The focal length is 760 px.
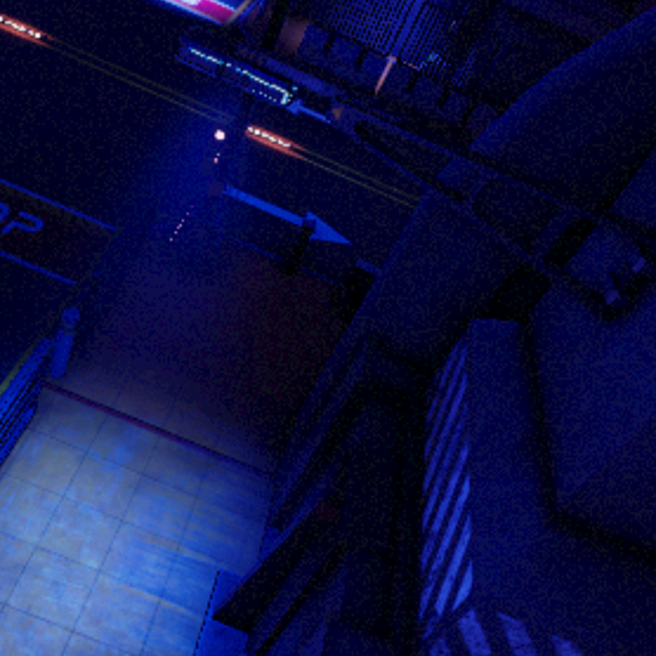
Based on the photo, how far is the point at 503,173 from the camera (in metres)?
4.64

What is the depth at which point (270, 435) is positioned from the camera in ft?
33.7

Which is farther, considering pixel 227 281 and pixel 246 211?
pixel 246 211

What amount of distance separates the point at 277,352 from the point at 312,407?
2.46 metres

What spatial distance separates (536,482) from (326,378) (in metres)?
4.32

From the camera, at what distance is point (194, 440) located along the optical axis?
380 inches

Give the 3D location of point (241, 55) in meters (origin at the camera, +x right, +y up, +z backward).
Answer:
(-0.52, 1.61, -4.43)

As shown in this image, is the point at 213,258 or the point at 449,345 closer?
the point at 449,345

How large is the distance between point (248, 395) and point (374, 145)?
6.54 m

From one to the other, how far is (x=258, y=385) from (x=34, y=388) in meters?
3.40

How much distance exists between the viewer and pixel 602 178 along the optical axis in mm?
6590

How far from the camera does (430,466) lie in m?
6.51

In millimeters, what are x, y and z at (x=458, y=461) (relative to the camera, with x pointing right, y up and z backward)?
(987, -1032, -5958)

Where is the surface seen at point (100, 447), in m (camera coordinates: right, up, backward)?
(-2.79, -1.45, -8.95)

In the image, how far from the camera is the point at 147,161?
14683 mm

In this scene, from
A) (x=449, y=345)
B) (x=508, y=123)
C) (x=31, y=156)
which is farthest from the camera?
(x=31, y=156)

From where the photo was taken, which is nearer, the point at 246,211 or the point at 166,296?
the point at 166,296

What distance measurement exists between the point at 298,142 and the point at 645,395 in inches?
579

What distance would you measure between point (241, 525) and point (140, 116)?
10.2m

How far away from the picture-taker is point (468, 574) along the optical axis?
4996 millimetres

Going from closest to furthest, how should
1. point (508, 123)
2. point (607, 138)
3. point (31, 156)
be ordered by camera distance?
1. point (607, 138)
2. point (508, 123)
3. point (31, 156)

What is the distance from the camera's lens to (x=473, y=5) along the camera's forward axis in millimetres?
24410

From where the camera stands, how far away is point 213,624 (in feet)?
25.5
